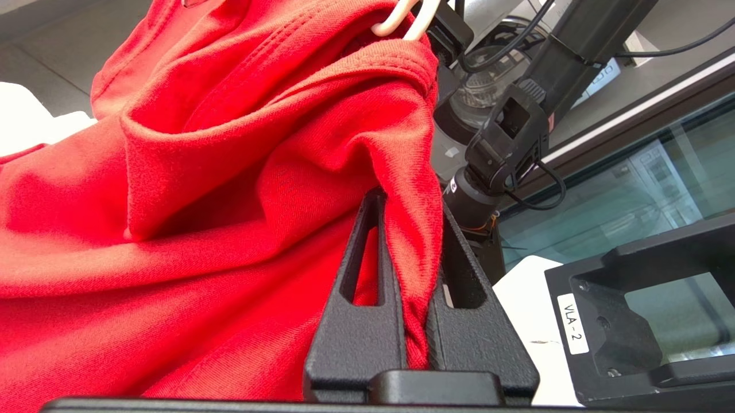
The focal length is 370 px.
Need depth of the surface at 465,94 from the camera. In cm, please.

119 cm

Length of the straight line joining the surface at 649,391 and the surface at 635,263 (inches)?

3 in

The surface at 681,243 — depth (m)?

0.23 m

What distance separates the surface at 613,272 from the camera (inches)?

10 in

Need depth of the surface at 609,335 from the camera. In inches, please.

9 in

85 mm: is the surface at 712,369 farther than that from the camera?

yep

